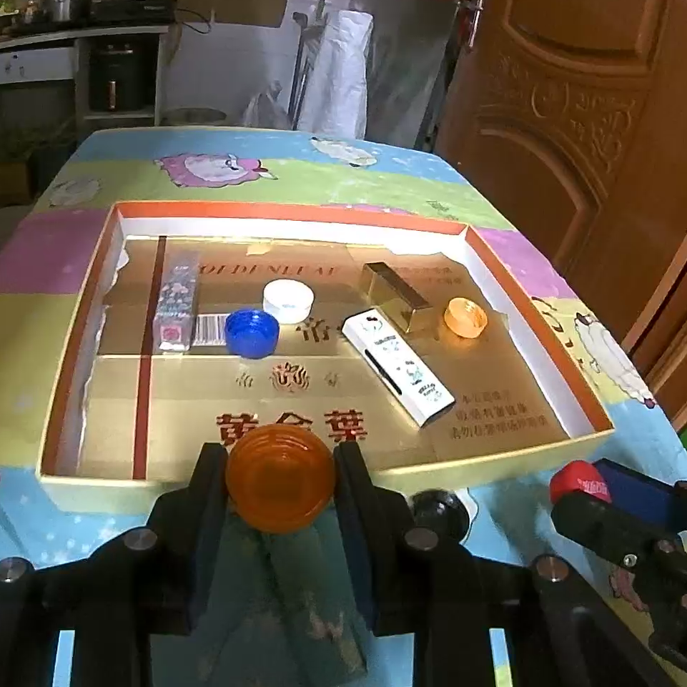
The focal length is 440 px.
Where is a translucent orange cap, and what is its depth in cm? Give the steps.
Location: (279, 477)
Edges: (280, 424), (280, 533)
Apparent size = 533 - 424 = 109 px
Actual size ≈ 3.1 cm
Depth = focal length × actual size / apparent size = 440 × 3.1 / 109 = 12.5 cm
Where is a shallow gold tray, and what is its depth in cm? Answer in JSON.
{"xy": [522, 462], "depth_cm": 19.3}
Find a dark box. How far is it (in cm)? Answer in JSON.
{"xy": [316, 621], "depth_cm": 14.2}
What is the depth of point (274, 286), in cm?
27.0
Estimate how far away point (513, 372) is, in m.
0.27
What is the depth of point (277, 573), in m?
0.16
